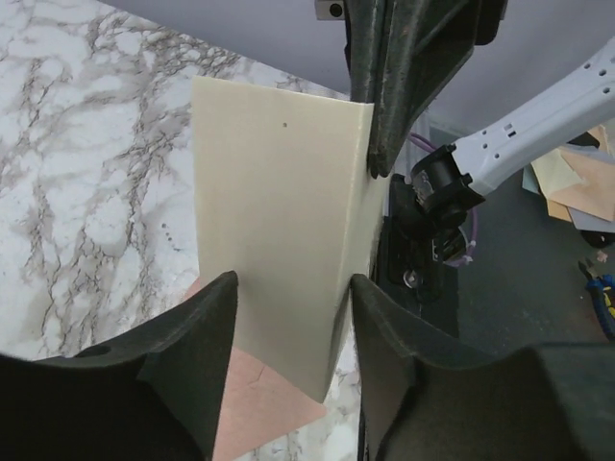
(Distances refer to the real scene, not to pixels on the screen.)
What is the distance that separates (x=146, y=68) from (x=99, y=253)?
31.9cm

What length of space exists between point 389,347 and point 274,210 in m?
0.06

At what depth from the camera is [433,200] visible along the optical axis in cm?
46.4

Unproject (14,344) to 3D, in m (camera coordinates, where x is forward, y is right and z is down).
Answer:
(0.352, -0.280, 0.103)

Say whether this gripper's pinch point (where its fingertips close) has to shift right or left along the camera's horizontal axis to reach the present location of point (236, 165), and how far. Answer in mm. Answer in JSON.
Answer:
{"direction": "left", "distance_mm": 19}

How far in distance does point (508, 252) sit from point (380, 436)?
0.62 metres

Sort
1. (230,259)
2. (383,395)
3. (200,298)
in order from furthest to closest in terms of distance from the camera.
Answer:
1. (230,259)
2. (200,298)
3. (383,395)

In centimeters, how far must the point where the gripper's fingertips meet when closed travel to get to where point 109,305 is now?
32.6

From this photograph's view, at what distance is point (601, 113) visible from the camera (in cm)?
36.4

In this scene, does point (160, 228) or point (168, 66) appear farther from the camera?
point (168, 66)

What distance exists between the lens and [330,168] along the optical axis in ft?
0.37

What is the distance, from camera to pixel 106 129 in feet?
1.64

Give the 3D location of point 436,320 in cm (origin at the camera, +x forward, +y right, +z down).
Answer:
(51.5, 17.3, 11.7)

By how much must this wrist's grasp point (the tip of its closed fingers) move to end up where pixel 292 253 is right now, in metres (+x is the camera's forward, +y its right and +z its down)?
(-0.019, 0.001, -0.013)

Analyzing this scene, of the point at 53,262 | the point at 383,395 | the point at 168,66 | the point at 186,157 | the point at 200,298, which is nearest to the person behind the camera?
the point at 383,395

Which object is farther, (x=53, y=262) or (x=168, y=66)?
(x=168, y=66)

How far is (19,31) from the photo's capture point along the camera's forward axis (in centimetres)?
53.4

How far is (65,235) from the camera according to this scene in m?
0.42

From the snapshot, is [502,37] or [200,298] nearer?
[200,298]

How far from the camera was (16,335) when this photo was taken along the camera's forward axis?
356 millimetres

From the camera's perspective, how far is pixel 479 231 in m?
0.63

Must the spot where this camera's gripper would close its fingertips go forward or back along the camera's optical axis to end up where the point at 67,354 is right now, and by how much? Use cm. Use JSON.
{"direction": "forward", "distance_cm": 21.3}

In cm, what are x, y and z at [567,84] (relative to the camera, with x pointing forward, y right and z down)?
(37.9, 26.1, -15.3)

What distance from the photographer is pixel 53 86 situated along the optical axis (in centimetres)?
50.6

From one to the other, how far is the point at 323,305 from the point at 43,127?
511 millimetres

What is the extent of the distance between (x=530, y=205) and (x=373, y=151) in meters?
0.72

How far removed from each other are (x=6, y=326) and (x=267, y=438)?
277 mm
